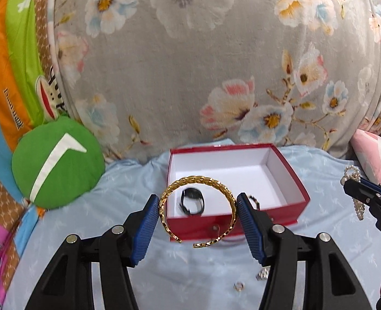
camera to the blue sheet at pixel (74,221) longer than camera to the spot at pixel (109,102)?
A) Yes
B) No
B)

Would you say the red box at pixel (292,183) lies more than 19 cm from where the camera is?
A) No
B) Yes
B)

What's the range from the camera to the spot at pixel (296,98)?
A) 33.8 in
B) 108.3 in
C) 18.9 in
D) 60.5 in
C)

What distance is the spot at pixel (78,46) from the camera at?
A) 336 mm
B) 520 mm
A)

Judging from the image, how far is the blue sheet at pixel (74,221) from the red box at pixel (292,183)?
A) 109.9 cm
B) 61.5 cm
B)

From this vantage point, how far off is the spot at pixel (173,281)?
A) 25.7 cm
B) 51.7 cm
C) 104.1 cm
A)

